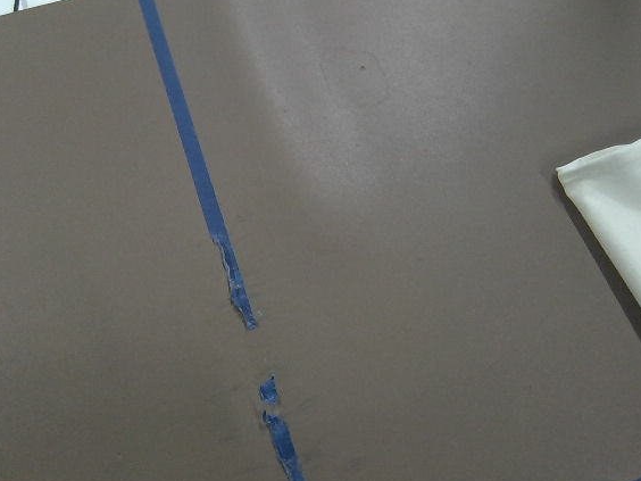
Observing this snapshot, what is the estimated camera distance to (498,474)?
267 mm

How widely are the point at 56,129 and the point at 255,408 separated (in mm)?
212

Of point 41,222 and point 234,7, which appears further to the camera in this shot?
point 234,7

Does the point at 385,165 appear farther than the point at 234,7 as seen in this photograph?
No

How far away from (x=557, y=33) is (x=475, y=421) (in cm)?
26.6

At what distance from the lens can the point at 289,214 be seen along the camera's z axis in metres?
0.315

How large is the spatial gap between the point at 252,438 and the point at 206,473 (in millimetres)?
28

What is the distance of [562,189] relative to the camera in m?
0.325

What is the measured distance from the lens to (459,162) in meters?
0.329

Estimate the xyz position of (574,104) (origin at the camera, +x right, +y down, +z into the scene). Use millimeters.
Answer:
(165, -89, 346)

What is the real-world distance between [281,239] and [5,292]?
0.157 metres

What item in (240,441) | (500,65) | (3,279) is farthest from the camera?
(500,65)

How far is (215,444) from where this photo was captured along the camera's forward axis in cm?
27.0

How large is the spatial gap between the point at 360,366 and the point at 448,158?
140mm

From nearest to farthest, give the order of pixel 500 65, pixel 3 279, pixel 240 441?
pixel 240 441 < pixel 3 279 < pixel 500 65

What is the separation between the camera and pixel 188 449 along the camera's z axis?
10.59 inches

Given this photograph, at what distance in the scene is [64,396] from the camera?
10.90 inches

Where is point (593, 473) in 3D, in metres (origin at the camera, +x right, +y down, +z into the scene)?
(0.141, 0.120, 0.268)

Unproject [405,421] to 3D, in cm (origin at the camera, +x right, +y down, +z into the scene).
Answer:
(4.5, 9.5, 27.6)

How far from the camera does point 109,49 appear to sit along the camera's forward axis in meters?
0.352

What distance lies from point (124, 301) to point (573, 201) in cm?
27.0

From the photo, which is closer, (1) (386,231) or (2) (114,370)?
(2) (114,370)

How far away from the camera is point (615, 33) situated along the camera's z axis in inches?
14.44
